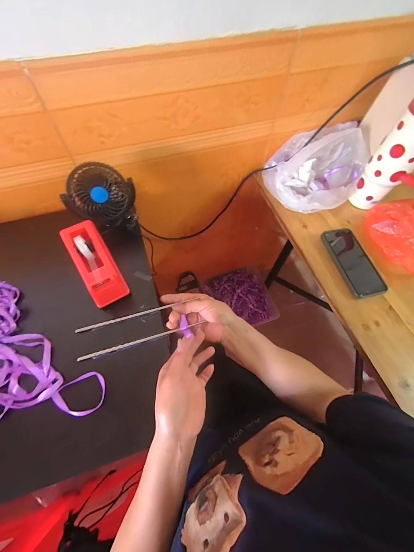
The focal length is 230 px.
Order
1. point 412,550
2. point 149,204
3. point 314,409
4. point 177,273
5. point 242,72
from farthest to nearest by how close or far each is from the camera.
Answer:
point 177,273, point 149,204, point 242,72, point 314,409, point 412,550

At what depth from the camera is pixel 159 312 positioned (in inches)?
16.68

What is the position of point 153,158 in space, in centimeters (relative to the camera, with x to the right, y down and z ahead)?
(-12.2, -26.8, 52.6)

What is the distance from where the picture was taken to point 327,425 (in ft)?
1.032

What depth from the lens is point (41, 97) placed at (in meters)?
0.364

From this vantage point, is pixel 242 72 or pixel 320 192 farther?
pixel 320 192

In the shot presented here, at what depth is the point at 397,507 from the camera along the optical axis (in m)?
0.179

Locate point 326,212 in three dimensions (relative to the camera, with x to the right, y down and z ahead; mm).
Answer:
(293, -157, 566)

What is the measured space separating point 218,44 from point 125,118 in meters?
0.203

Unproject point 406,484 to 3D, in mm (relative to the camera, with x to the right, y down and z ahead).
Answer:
(164, 172, 189)

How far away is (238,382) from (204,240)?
56.7 centimetres

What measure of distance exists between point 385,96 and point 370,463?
2.313 ft

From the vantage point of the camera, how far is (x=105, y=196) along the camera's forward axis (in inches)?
16.96

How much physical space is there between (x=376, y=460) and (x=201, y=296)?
312mm

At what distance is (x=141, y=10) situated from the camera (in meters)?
0.838

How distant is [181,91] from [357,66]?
1.398 ft

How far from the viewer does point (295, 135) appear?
0.589 m

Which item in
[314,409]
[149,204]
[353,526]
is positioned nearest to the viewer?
[353,526]

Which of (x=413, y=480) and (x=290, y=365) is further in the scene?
(x=290, y=365)

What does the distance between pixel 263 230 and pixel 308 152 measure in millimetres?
391

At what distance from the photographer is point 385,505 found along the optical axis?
0.182 m

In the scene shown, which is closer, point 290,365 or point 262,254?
point 290,365

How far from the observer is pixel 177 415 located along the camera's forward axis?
0.291 meters
